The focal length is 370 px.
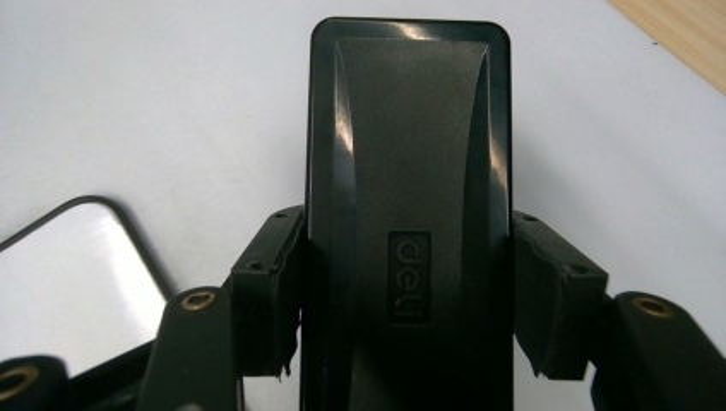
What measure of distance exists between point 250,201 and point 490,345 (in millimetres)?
124

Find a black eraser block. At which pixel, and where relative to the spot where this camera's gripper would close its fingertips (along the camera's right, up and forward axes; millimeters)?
(410,172), offset (1, 13, -35)

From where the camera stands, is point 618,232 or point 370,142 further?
point 618,232

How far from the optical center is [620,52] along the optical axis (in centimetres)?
18.1

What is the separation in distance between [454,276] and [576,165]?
0.123 meters

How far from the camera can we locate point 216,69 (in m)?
0.189

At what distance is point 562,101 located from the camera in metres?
0.174

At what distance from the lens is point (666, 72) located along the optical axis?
17.7cm

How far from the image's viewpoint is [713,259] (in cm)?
15.1

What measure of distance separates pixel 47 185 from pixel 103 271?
56 millimetres

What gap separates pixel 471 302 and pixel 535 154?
0.116m

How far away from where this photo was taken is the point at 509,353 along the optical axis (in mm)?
73

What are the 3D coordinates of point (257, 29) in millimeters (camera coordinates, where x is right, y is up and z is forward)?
(-55, 92, 195)

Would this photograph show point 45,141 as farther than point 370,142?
Yes

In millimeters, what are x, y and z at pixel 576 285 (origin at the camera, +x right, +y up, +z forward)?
(35, -13, 60)

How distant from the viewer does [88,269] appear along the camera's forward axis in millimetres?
158

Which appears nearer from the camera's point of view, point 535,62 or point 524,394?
point 524,394

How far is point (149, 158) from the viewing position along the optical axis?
0.576 feet
